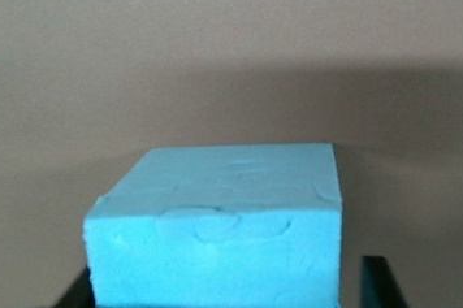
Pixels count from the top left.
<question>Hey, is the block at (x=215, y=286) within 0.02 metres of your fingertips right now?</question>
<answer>no</answer>
